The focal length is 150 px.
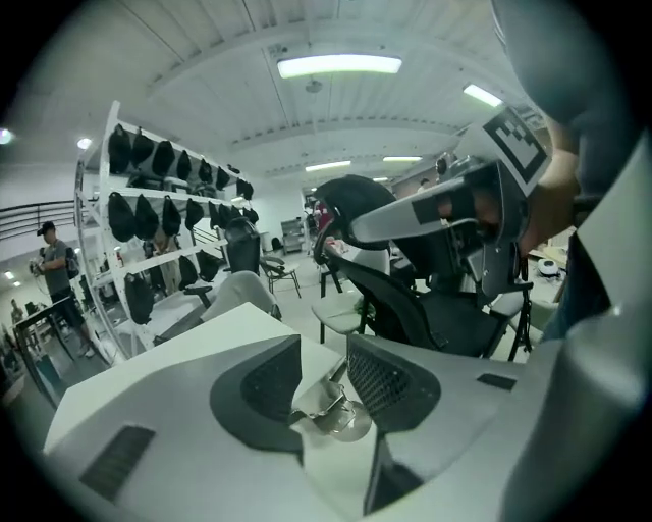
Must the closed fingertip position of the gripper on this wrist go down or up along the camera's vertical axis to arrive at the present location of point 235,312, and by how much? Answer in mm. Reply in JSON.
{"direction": "down", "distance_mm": 132}

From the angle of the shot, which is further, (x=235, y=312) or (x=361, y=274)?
(x=235, y=312)

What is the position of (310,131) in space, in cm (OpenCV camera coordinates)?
(-29.4, -248.0, 240.9)

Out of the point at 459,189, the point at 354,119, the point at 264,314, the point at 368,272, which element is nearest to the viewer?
the point at 459,189

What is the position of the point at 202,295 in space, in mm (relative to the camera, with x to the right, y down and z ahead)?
(-897, 248, 931)

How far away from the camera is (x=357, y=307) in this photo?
0.93 meters

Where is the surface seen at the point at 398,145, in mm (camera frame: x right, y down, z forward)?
(2018, -3200, 3419)

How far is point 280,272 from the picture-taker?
2093 millimetres

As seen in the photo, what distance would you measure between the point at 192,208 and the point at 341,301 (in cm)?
131.8

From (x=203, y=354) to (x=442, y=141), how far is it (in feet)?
18.72

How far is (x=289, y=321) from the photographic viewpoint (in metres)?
1.79

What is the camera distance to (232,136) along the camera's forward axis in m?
2.08

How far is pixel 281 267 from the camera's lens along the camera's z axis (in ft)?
7.60

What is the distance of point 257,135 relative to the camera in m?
2.30

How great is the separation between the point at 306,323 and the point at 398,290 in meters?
1.69

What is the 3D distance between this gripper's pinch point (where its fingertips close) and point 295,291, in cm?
255.9

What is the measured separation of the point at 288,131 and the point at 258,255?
2.64 metres

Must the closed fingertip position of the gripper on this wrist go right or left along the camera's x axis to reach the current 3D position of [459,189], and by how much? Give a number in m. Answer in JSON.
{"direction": "right", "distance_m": 0.096}

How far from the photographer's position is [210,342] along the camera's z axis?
1.166 feet

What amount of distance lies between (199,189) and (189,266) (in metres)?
0.91

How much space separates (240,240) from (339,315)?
2.775 ft

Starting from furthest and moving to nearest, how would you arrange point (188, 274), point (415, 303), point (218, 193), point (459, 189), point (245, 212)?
point (245, 212)
point (218, 193)
point (188, 274)
point (415, 303)
point (459, 189)

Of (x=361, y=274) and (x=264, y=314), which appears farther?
(x=264, y=314)

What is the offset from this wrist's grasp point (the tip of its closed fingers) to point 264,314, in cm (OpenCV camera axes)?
(-20.8, 12.1, 35.8)

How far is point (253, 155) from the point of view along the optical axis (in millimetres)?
2844

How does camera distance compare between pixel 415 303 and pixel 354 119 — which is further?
pixel 354 119

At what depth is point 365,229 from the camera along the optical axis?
5.91 inches
